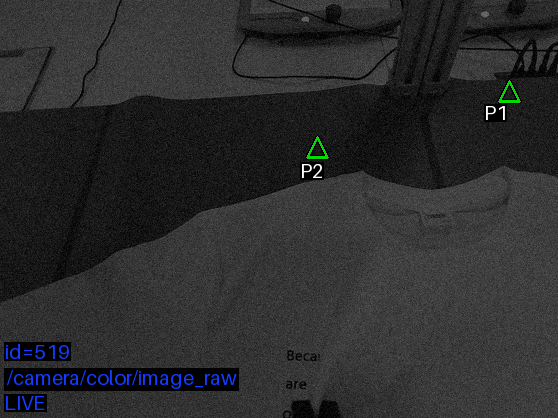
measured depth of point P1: 496 mm
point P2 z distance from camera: 474 mm
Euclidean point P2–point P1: 250 mm
